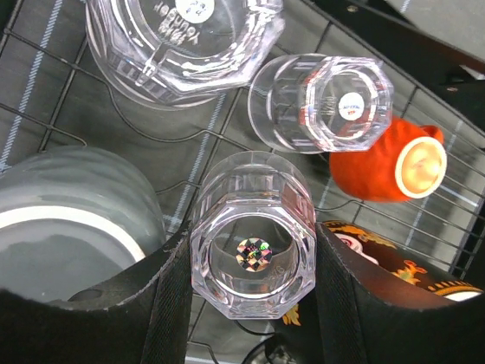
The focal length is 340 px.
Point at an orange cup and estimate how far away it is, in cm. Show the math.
Pixel: (403, 169)
Opposite edges: (329, 159), (446, 159)
Apparent size = 446 − 329 = 117 px
Real size ≈ 7.4 cm
Depth = focal length × real size / apparent size = 340 × 7.4 / 117 = 21.5 cm
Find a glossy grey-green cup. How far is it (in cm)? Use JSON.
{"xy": [74, 213], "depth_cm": 11.3}
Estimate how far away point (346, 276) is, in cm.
8.9
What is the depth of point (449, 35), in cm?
29.5
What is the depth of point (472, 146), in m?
0.33
